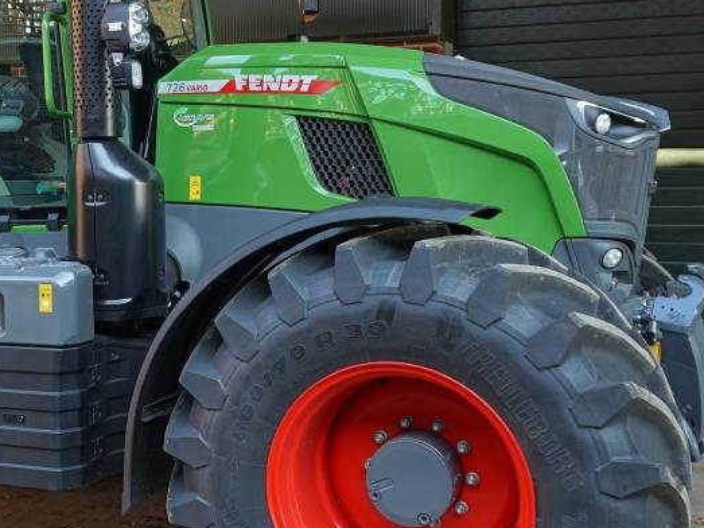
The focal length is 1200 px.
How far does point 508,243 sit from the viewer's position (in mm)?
3390

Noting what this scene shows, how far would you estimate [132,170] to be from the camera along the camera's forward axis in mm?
3929

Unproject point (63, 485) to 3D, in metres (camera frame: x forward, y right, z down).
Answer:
(3.73, -0.91, 0.70)

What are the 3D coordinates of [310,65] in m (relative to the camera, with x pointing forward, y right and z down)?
(4.04, -0.14, -0.67)

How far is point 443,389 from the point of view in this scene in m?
3.44

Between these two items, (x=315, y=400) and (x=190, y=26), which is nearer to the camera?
(x=315, y=400)

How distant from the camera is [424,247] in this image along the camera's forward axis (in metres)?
3.30

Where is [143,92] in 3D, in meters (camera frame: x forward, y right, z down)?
(4.45, -0.78, -0.65)

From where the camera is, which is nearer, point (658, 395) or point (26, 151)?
point (658, 395)

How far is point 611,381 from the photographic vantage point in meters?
3.21

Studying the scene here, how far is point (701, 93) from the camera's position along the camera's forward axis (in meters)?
7.78

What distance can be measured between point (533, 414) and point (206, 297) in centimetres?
105

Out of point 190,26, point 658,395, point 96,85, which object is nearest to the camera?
point 658,395

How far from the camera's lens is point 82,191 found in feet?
12.9

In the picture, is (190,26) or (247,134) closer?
(247,134)

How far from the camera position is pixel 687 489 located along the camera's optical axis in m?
3.30

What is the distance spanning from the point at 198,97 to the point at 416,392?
1.36 metres

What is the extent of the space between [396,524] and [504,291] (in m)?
0.80

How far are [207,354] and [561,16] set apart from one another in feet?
17.0

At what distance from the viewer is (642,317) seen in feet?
13.8

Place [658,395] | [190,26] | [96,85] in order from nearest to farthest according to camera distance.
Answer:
[658,395] → [96,85] → [190,26]

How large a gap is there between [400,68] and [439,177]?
39cm

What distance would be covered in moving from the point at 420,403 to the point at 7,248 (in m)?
1.64
